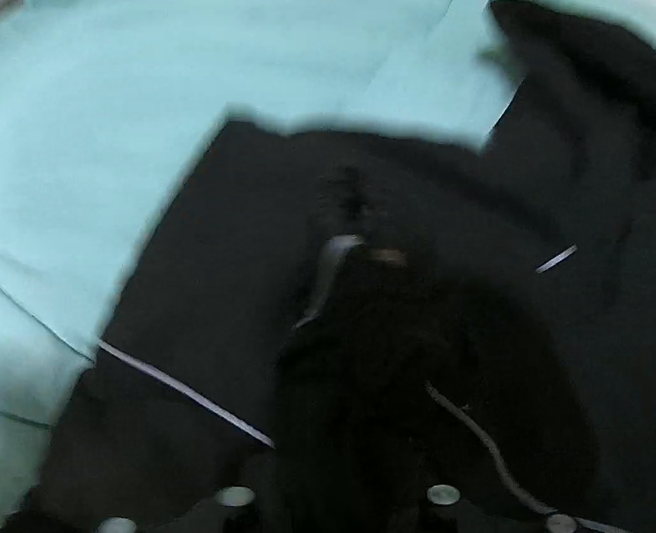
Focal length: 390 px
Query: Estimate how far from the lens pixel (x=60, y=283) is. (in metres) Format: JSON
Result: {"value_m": 0.179}
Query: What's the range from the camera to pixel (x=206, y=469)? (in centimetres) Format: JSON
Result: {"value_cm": 12.5}
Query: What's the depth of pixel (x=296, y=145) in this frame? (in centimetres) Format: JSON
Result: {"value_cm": 19.6}
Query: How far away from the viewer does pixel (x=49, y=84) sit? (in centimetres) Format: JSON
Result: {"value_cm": 26.8}
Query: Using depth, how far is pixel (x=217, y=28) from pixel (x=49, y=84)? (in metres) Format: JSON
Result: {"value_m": 0.167}
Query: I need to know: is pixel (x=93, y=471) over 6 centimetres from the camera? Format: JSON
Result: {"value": true}
